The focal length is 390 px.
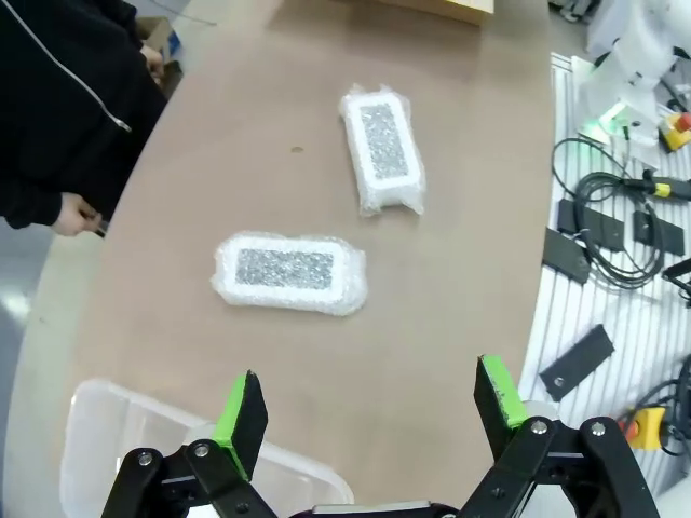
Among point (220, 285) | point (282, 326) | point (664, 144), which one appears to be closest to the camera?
point (220, 285)

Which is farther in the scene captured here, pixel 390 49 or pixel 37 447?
pixel 37 447

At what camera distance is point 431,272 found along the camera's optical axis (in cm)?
47.7

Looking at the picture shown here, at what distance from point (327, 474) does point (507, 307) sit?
0.30m

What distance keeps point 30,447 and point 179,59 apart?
205.6cm

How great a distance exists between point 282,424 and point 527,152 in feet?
1.64

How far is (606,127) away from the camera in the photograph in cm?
67.0

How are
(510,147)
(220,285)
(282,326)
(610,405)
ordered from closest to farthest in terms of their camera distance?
1. (220,285)
2. (282,326)
3. (510,147)
4. (610,405)

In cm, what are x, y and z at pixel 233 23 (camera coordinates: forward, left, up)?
(59.2, 20.0, 43.5)

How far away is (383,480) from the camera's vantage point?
1.371 feet

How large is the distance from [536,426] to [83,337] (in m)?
0.57

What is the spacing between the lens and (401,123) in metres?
0.47

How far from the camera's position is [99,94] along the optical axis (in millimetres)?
518

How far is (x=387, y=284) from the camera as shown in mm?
476

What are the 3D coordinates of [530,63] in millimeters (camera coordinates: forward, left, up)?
(557, -319, 346)

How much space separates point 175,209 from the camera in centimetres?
50.8

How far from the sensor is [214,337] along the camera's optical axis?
466 millimetres

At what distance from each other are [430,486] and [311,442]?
155mm

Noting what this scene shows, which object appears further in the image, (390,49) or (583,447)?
(390,49)

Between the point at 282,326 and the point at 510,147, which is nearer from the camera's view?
the point at 282,326

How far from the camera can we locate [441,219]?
0.49 m

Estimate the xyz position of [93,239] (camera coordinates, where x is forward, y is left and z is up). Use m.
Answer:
(1.444, 1.086, 0.109)

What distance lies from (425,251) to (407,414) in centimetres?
20.2
